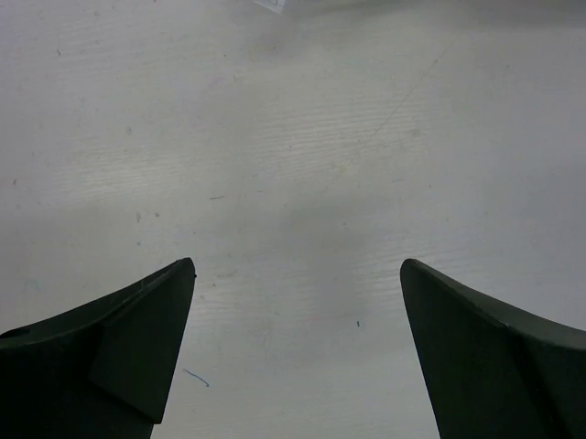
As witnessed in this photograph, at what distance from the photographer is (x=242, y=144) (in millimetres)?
261

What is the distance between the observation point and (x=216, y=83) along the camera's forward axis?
10.12 inches

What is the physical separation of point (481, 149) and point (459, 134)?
19 mm

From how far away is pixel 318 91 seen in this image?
0.831 ft

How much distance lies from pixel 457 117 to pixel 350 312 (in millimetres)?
159

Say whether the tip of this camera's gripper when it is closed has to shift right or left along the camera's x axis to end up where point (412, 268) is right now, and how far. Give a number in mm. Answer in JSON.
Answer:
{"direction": "right", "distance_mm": 44}

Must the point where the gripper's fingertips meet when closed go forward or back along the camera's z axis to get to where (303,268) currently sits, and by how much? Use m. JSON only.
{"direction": "forward", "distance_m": 0.120}

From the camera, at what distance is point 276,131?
25.8 centimetres

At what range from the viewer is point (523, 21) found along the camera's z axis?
0.240 m

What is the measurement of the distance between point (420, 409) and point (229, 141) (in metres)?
0.250

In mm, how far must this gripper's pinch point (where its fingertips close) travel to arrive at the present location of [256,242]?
124

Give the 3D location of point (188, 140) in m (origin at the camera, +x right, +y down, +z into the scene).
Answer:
(-0.082, -0.062, 0.263)

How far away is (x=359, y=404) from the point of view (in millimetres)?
279

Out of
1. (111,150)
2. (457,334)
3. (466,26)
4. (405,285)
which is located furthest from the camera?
(111,150)

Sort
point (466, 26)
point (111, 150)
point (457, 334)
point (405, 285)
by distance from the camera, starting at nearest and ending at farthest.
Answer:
point (457, 334)
point (405, 285)
point (466, 26)
point (111, 150)

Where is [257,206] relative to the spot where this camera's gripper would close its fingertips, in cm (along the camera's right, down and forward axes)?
(-3.0, -3.2, 11.6)

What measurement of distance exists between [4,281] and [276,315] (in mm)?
221

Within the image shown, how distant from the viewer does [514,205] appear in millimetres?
254

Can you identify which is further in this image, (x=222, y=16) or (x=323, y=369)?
(x=323, y=369)

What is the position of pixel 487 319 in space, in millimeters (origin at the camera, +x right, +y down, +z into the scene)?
(44, 22, 85)

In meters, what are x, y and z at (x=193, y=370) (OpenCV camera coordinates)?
(-0.085, 0.116, 0.284)

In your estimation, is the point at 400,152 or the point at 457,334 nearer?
the point at 457,334

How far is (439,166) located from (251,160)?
134 mm

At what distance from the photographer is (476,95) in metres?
0.247

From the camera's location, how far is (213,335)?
0.280 meters

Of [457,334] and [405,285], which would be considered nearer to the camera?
[457,334]

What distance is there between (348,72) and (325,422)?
26.5cm
